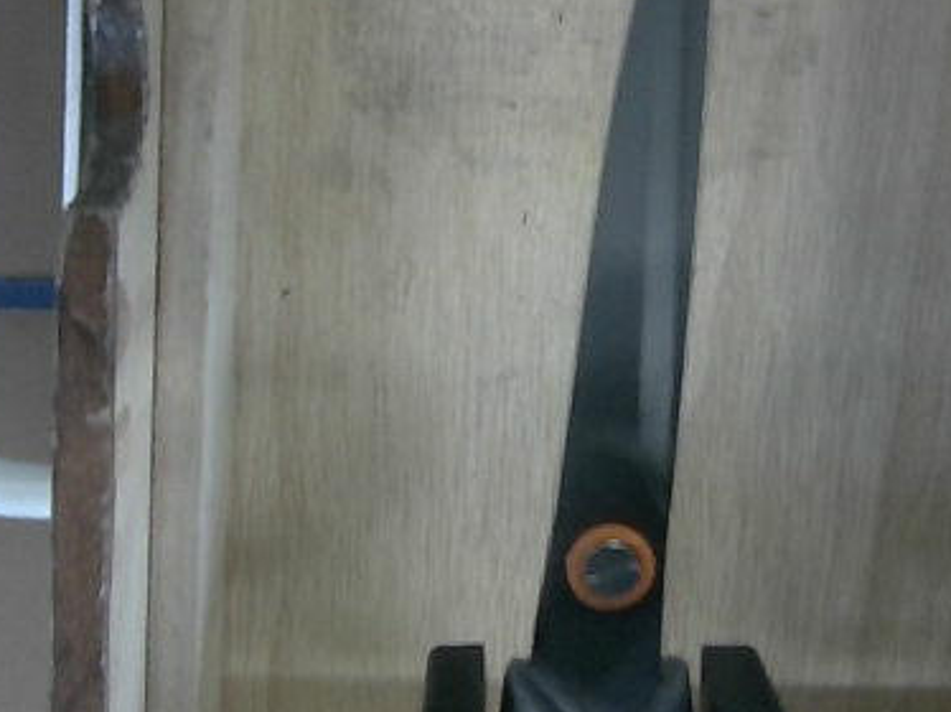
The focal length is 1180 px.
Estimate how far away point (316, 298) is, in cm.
26.5
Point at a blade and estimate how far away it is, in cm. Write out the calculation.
Pixel: (636, 288)
Edge pixels: (585, 282), (688, 296)
Size in pixels = sqrt((688 - 585)^2 + (296 - 282)^2) = 104 px
True size: about 1.2 cm
Distance from the camera = focal length * true size / size in pixels = 1180 * 1.2 / 104 = 13.6 cm
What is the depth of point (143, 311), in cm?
20.7
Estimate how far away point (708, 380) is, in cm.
27.3
